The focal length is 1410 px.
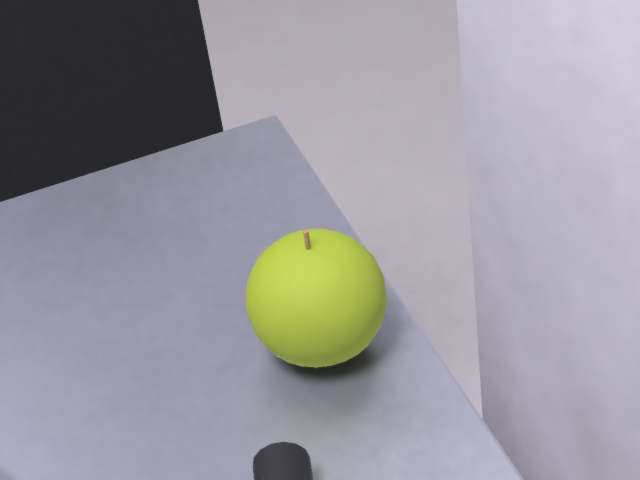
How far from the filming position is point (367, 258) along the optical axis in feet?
2.114

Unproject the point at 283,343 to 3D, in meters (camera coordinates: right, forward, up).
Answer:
(-0.016, 0.636, -0.047)

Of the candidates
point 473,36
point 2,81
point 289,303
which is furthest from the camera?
point 2,81

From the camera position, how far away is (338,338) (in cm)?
63.1

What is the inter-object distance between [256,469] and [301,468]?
0.065 feet

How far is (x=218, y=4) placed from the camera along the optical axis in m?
2.605

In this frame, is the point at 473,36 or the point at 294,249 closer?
the point at 294,249

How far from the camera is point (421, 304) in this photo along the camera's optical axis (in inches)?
75.31

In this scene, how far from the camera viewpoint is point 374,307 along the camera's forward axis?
0.638 meters

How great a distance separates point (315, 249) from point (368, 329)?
0.044 meters

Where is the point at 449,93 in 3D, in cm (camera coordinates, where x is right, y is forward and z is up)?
(21.1, 229.4, 23.9)

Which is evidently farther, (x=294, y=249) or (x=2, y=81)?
(x=2, y=81)

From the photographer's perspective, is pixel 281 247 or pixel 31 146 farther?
pixel 31 146

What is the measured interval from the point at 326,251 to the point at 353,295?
24 millimetres

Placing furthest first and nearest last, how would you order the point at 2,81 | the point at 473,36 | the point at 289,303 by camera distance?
the point at 2,81
the point at 473,36
the point at 289,303

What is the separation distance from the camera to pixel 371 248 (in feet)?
6.613

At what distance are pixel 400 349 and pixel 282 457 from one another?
102 millimetres

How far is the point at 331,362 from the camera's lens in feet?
2.112

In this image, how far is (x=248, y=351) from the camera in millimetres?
679

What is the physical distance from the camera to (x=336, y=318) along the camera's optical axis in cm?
62.7

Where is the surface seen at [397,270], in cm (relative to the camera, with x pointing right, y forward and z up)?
(10.9, 197.2, -4.3)

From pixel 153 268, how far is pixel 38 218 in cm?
8.7

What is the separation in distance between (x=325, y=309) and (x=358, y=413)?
0.052m
